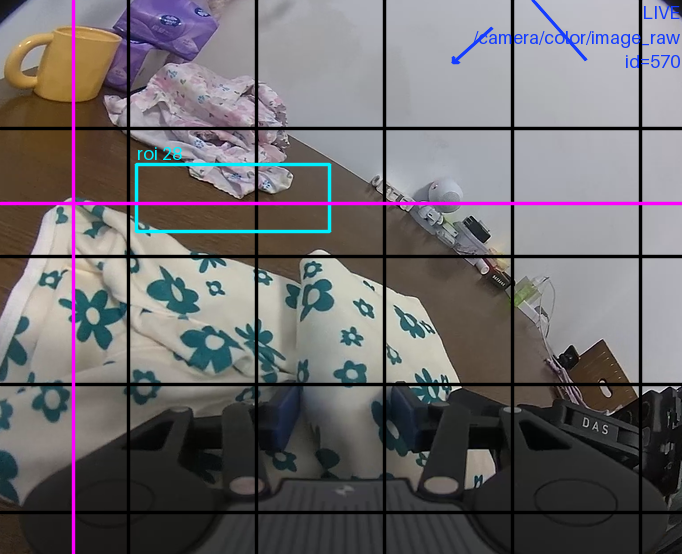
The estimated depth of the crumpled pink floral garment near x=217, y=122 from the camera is 30.9 centimetres.
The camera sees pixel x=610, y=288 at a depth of 120.5 centimetres.
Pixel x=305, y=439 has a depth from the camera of 13.5 centimetres.
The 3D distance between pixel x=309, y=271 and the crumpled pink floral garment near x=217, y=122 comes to 23.0 centimetres.
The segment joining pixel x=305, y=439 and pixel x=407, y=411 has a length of 5.4 centimetres.
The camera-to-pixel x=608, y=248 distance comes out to 102.0 centimetres.
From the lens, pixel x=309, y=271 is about 19.6 centimetres away.
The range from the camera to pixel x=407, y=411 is 10.8 centimetres.
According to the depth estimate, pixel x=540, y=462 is 5.5 centimetres from the camera.
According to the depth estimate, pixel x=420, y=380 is 17.7 centimetres from the camera.
